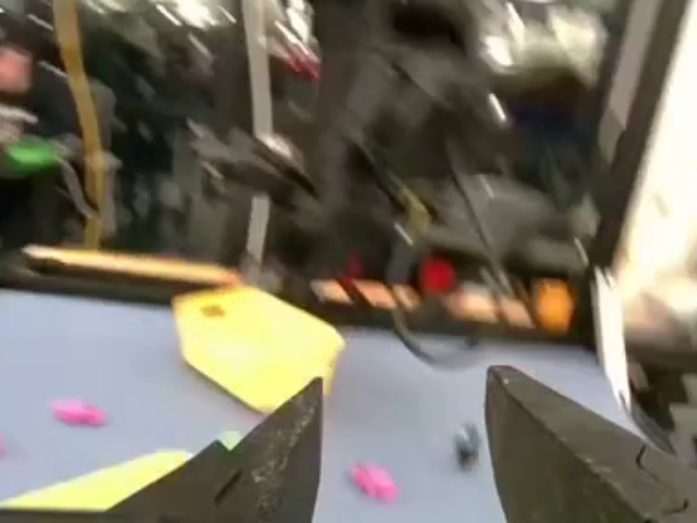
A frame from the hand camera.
Input: Work out how far the spot at 22,202 is from the camera's viewpoint. (Unit: cm) Reply in plain English.
Output: The spot at 22,202 lies at roughly 194.5 cm from the camera.
Input: Determine whether the spot at 24,193 is located at a distance greater than 100 cm from the camera. True or false?
Output: true
Input: please estimate depth for the spot at 619,268
(Unit: cm) Reply in plain English.
Output: The distance from the camera to the spot at 619,268 is 74.4 cm.
Input: distance camera the spot at 655,77
(Unit: cm) Reply in plain English.
Output: The scene depth at the spot at 655,77 is 69.1 cm.
Input: Is the spot at 160,408 located more distant from the camera compared to the spot at 637,366? True or false?
Output: false
Input: How far from the camera would you say the spot at 386,413 is (cm)? Reply in plain English.
Output: From the look of it, the spot at 386,413 is 55.5 cm from the camera.
